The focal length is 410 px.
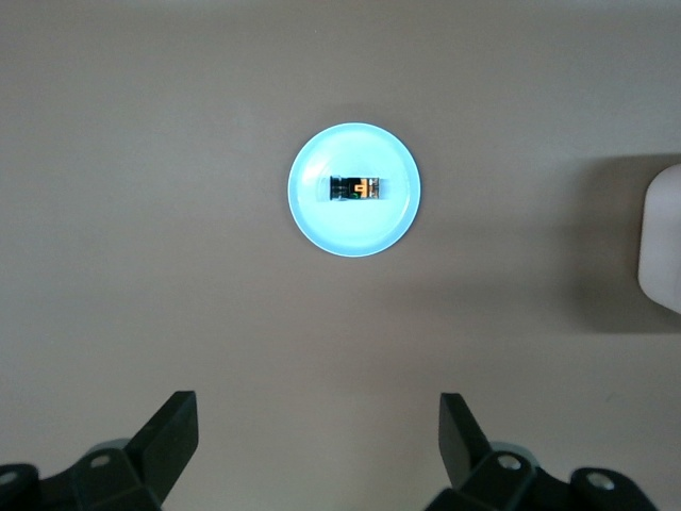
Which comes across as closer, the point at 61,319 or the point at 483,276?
the point at 483,276

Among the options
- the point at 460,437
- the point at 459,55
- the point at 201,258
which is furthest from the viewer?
the point at 201,258

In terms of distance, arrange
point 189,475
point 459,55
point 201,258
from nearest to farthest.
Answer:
point 459,55, point 201,258, point 189,475

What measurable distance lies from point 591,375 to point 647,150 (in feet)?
1.09

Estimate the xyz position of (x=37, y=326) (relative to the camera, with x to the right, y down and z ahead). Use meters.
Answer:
(-0.493, 0.107, 0.658)

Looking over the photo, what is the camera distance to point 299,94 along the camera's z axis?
22.79 inches

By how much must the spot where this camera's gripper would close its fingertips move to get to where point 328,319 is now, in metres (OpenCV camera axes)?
(-0.013, 0.029, 0.465)

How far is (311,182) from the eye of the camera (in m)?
0.59

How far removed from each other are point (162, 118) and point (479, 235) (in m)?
0.49

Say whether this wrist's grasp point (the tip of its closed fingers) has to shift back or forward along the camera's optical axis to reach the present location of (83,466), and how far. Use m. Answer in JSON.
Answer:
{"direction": "back", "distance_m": 0.061}

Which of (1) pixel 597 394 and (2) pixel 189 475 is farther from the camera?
(2) pixel 189 475

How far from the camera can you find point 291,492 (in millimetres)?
683

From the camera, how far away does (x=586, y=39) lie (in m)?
0.55

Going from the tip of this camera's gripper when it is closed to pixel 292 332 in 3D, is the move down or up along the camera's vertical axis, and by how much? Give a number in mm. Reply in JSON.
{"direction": "down", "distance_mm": 50}

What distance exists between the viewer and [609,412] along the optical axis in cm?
62.9

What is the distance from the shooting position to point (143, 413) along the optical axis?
67.3 centimetres

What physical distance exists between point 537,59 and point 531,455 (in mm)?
588

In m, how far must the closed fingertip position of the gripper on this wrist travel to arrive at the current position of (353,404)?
0.51

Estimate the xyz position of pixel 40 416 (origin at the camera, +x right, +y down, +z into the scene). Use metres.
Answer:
(-0.506, 0.262, 0.683)

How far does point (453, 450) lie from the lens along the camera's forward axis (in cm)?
13.1

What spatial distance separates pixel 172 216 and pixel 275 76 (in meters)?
0.25

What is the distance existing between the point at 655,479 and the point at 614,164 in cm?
49.6

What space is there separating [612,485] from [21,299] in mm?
802

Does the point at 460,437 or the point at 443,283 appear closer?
the point at 460,437

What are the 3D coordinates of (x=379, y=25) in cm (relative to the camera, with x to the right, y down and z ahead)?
(4.8, -32.0, 55.8)

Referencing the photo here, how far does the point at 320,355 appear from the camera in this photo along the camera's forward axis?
639 millimetres

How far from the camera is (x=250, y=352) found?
0.65m
